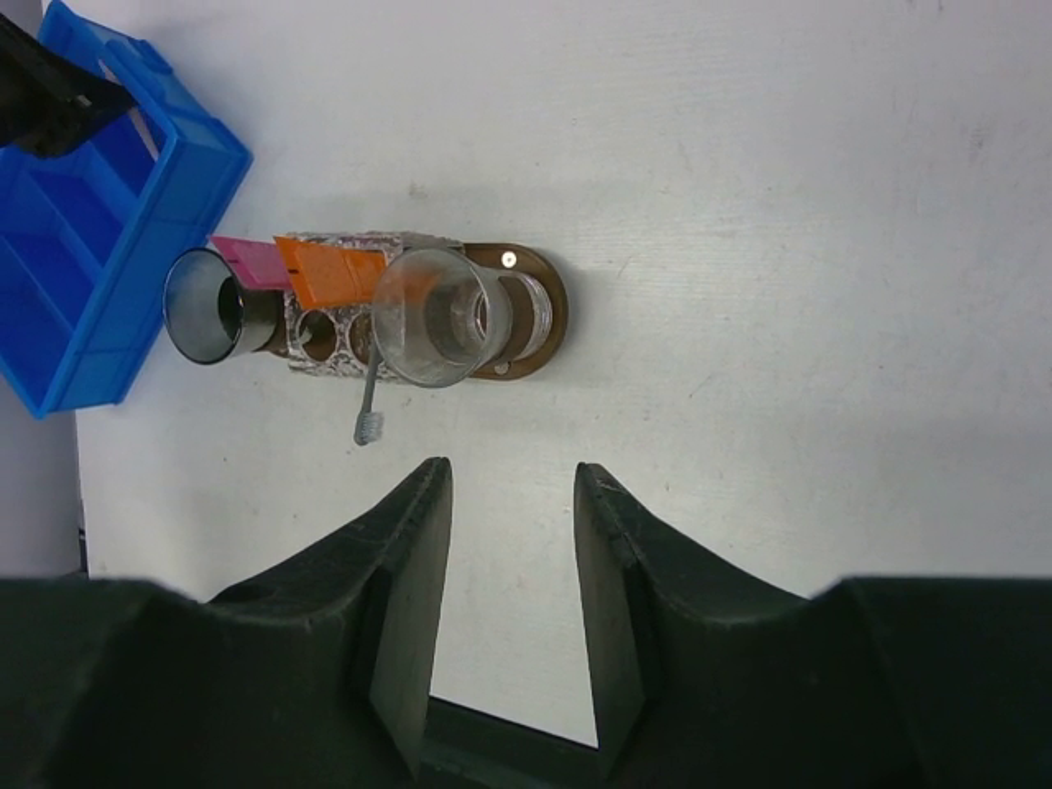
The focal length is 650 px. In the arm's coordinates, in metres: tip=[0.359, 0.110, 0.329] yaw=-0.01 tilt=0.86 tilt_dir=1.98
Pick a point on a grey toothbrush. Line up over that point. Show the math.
Grey toothbrush: pixel (370, 423)
Where the gripper would land: (718, 375)
Offset right in the image: about -0.180 m
Offset up in the image: about -0.025 m
Image right, in the arm's axes = (cos(yaw), sin(yaw)) = (cos(-0.01), sin(-0.01)) = (1.000, -0.010)
Image up, in the arm's axes = (-sin(yaw), cos(yaw)) = (0.010, 1.000)
Move = offset right * image right + offset up * image up = -0.180 * (1.000, -0.010) + (-0.025) * (0.010, 1.000) = (-0.180, -0.023) m
Goal = tip + move = (0.359, 0.110) + (-0.180, -0.023) = (0.179, 0.087) m
Distance to move = sqrt((-0.180)^2 + (-0.023)^2) = 0.181 m
Lined up already (within 0.02 m)? 0.181 >= 0.02, so no
